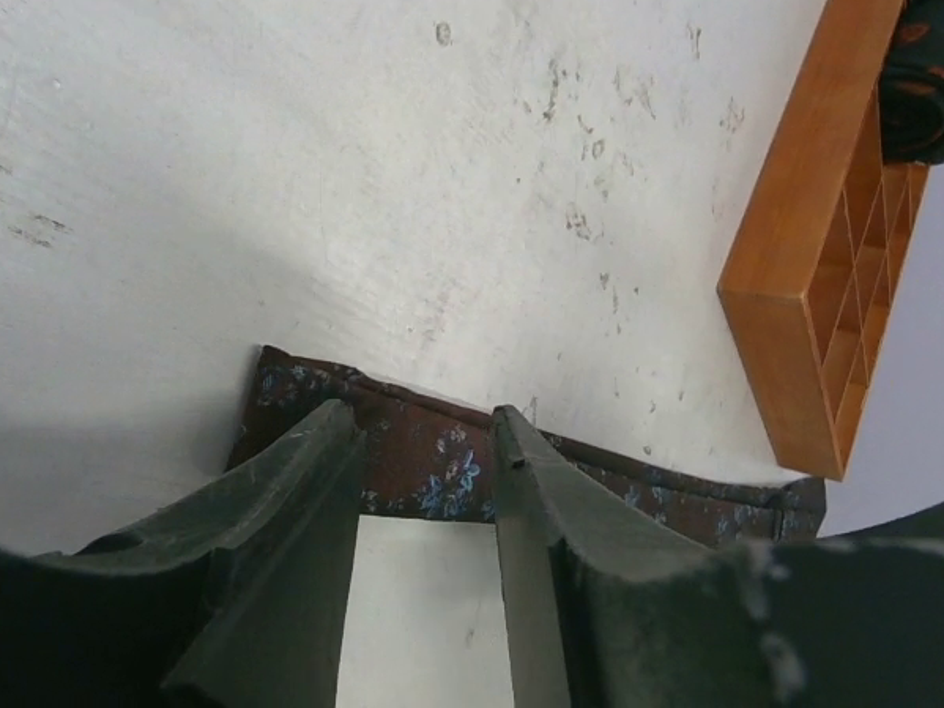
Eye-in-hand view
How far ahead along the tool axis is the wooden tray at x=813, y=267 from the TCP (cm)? The along-axis distance from the fingertips to the wooden tray at x=813, y=267 works out to 19.2 cm.
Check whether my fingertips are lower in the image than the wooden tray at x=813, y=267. Yes.
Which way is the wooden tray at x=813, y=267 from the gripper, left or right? To bring the tool in line with the wooden tray at x=813, y=267, nudge it right.
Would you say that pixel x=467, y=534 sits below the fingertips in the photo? Yes.
